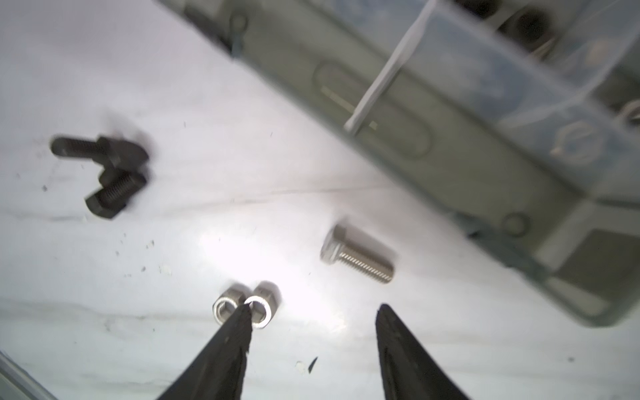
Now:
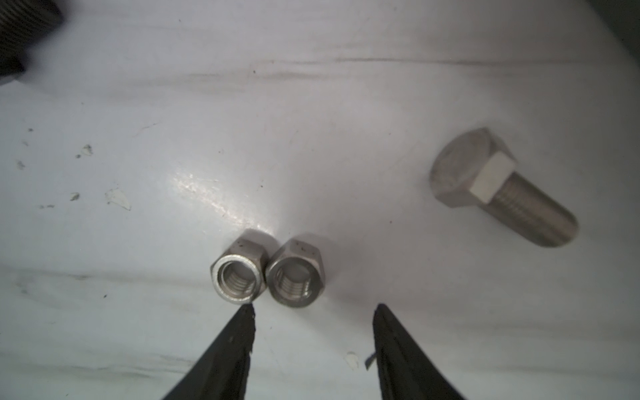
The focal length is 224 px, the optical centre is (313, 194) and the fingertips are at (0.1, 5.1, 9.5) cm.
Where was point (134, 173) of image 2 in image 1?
[174, 254]
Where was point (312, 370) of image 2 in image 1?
[276, 376]
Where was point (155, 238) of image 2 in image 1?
[183, 291]
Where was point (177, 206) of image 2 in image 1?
[195, 271]
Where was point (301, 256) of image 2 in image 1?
[259, 296]
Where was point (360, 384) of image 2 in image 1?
[308, 385]
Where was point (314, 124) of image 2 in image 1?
[263, 224]
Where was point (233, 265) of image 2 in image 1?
[225, 304]
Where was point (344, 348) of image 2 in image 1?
[294, 359]
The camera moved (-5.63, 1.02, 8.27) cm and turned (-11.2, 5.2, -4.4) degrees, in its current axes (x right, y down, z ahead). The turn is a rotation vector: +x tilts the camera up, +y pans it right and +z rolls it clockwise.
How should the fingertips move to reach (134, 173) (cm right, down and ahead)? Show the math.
Same point in image 1: (174, 254)
Lens distortion: small, but non-square pixels can throw off triangulation
Depth by eye ≈ 10.3 cm
Right of the camera = (x − centre x) × depth / focal length = (134 − 313) × 10.3 / 224 = -8.2 cm
Down from the camera = (y − centre y) × depth / focal length = (173 − 194) × 10.3 / 224 = -1.0 cm
From the fingertips = (right, down, depth) − fingertips = (-8.2, -1.0, 10.3) − (0.1, 5.1, 9.5) = (-8.3, -6.1, 0.8) cm
Would closing now pinch that exact spot? no
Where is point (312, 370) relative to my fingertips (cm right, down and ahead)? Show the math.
Same point in image 1: (276, 376)
Lens distortion: small
Without the rotation = (276, 376) rotated by (11.2, -5.2, 4.4) degrees = (250, 312)
Parallax in x = 250 − 312 = -62 px
Pixels from centre = 250 − 313 = -63 px
Depth = (focal length × move right − pixels from centre × move ahead) / parallax = (224 × (-5.63) − (-63) × 8.27) / (-62) = (-1261.12 − (-521.01)) / (-62) = -740.11 / (-62) = 11.9 cm
Right of the camera ≈ -0.1 cm
Down from the camera ≈ 8.7 cm
From the fingertips = (right, down, depth) − fingertips = (-0.1, 8.7, 11.9) − (0.1, 5.1, 9.5) = (-0.2, 3.6, 2.4) cm
Would closing now pinch that exact spot? no
